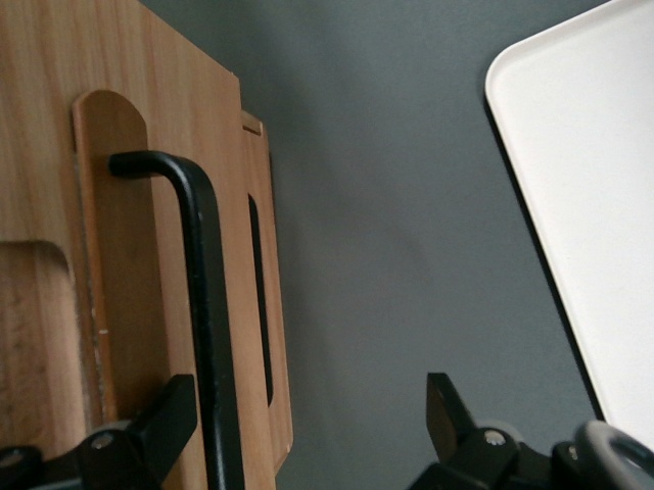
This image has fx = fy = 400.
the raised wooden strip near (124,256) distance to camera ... 14.1 centimetres
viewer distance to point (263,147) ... 38.8 centimetres
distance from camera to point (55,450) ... 12.8 centimetres
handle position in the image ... (205,307)
